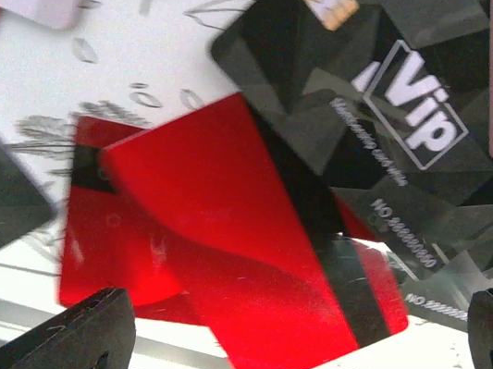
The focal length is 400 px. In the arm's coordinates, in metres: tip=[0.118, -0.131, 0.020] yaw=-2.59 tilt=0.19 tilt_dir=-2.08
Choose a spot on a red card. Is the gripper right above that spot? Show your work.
Red card: pixel (252, 230)
Going straight down, the gripper lands at: (293, 272)
Gap right in the image ≈ -0.010 m
Gap up in the image ≈ 0.013 m
Image right, in the arm's axes = (cos(yaw), sin(yaw)) = (cos(-2.59), sin(-2.59)) = (-0.852, -0.524)
Image up, in the arm's axes = (-sin(yaw), cos(yaw)) = (0.524, -0.852)
Move = gap right · image right + gap up · image up = -0.010 · (-0.852, -0.524) + 0.013 · (0.524, -0.852) = (0.015, -0.006) m
New position = tip + move = (0.118, -0.131) + (0.015, -0.006) = (0.133, -0.137) m
Length of the move = √(0.015² + (-0.006)²) = 0.016 m
Lined up (within 0.02 m)? 0.016 < 0.02, so yes
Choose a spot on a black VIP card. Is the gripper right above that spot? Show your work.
Black VIP card: pixel (400, 111)
Going straight down, the gripper lands at: (293, 272)
Gap right in the image ≈ 0.028 m
Gap up in the image ≈ 0.044 m
Image right, in the arm's axes = (cos(yaw), sin(yaw)) = (cos(-2.59), sin(-2.59)) = (-0.852, -0.524)
Image up, in the arm's axes = (-sin(yaw), cos(yaw)) = (0.524, -0.852)
Move = gap right · image right + gap up · image up = 0.028 · (-0.852, -0.524) + 0.044 · (0.524, -0.852) = (-0.001, -0.052) m
New position = tip + move = (0.118, -0.131) + (-0.001, -0.052) = (0.117, -0.183) m
Length of the move = √((-0.001)² + (-0.052)²) = 0.052 m
Lined up (within 0.02 m)? 0.052 ≥ 0.02, so no
